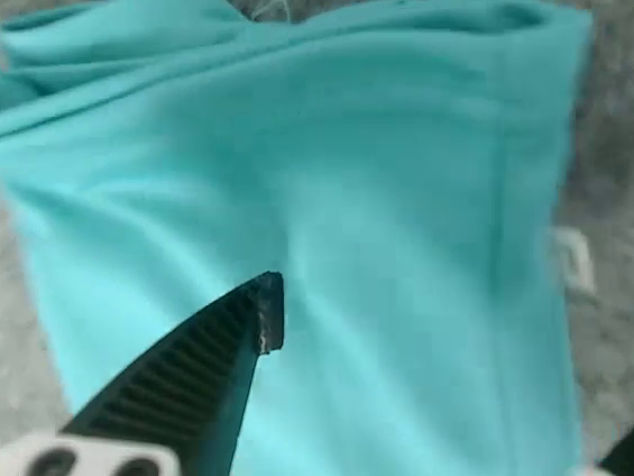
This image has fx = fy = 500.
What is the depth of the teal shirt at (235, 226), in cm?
14.4
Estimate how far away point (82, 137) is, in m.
0.135
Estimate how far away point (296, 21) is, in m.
0.128
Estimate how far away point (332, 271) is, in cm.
13.9
